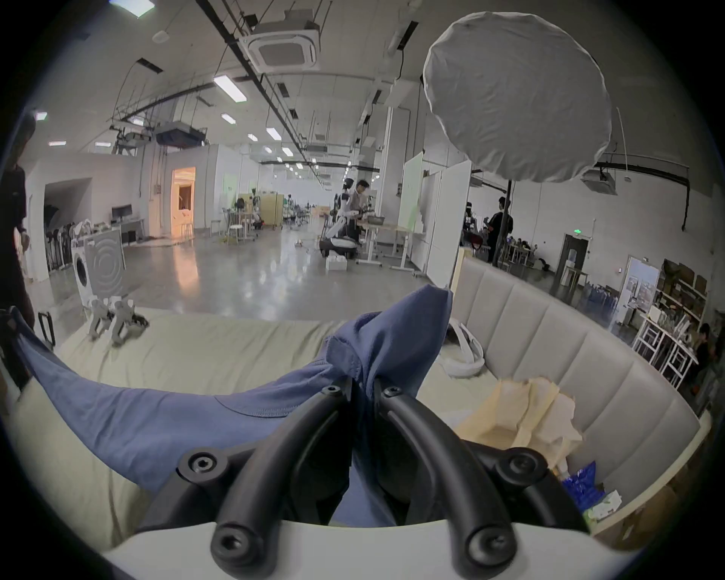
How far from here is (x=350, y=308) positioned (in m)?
2.23

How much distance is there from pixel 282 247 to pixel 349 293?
9.050 ft

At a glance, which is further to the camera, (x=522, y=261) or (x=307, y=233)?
(x=522, y=261)

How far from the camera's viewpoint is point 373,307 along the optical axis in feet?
7.54

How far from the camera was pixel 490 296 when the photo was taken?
2.371 ft

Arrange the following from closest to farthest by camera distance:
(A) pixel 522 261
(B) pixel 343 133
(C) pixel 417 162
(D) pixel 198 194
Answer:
(C) pixel 417 162
(D) pixel 198 194
(B) pixel 343 133
(A) pixel 522 261

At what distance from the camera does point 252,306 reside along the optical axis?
2.03 m

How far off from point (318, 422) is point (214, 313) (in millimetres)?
2258

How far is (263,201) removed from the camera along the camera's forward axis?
595.1 cm

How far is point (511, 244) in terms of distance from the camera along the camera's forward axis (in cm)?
651.2

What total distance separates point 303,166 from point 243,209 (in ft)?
8.18

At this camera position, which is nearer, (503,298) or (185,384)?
(185,384)

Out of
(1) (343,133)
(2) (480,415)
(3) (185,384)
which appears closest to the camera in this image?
(2) (480,415)

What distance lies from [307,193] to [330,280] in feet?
15.65

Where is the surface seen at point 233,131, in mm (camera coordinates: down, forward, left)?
(-5177, 4864, 4201)

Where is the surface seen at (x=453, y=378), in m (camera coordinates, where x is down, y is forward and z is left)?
(0.300, 0.651, -0.309)

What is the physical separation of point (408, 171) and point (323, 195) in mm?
3530

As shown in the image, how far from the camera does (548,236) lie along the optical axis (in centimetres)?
540.6

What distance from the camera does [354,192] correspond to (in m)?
3.73

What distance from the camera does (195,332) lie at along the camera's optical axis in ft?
2.28

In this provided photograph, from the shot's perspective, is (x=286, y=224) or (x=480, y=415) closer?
(x=480, y=415)

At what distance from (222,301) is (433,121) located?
7182mm

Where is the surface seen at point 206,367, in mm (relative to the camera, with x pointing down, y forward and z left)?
(248, 550, 505)
